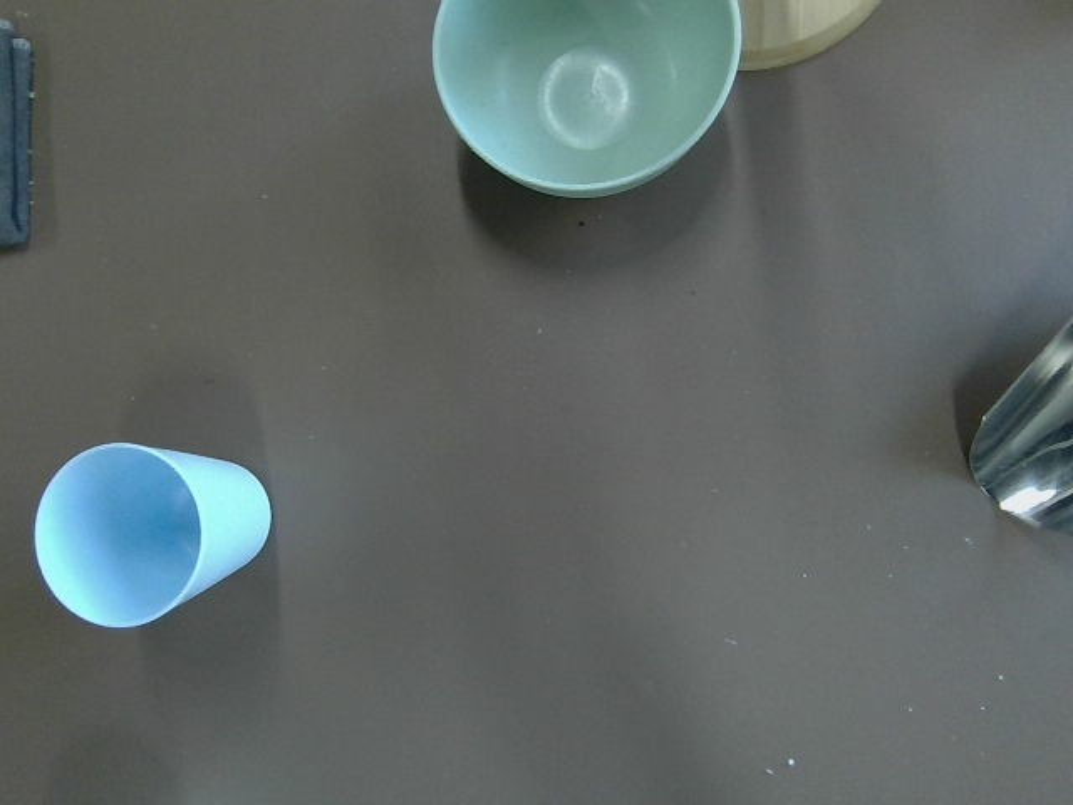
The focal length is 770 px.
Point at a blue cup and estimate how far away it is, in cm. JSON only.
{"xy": [148, 532], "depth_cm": 38.8}
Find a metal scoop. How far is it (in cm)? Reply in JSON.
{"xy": [1033, 445], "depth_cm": 34.2}
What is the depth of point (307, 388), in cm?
40.3
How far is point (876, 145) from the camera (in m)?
0.374
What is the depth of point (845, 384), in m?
0.368
